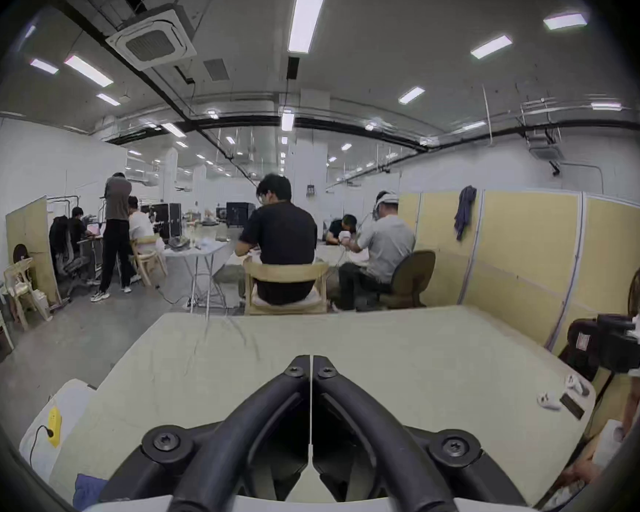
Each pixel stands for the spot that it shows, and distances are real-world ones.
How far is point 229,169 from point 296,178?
125.94 inches

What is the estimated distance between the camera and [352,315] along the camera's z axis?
3.539ft

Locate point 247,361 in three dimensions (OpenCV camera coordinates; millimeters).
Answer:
(-264, 382, 668)

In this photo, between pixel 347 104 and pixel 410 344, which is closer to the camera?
pixel 410 344

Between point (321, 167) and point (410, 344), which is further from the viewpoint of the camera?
point (321, 167)

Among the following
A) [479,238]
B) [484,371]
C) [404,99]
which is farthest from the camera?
[404,99]

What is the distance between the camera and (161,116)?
14.346 ft

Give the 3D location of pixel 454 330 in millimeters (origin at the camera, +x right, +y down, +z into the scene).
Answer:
(715, 388, 914)

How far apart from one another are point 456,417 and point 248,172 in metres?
8.570

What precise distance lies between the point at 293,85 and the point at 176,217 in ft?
18.799

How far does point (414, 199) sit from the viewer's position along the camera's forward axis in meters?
2.575

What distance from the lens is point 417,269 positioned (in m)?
1.406

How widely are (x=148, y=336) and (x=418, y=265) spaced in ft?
5.412

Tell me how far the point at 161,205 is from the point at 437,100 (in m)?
9.266

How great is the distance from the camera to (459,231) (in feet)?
5.728

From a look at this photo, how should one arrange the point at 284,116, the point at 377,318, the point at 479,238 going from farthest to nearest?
the point at 284,116
the point at 479,238
the point at 377,318

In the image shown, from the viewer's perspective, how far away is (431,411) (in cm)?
46.0

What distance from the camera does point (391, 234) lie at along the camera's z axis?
5.125 feet

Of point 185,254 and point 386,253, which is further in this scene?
point 386,253

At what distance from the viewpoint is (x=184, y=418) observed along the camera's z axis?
37.0cm

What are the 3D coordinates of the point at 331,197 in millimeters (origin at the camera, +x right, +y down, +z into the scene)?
(452, -2216, 7779)

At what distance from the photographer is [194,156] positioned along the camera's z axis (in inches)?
255.68

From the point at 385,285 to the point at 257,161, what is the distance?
759.8 centimetres
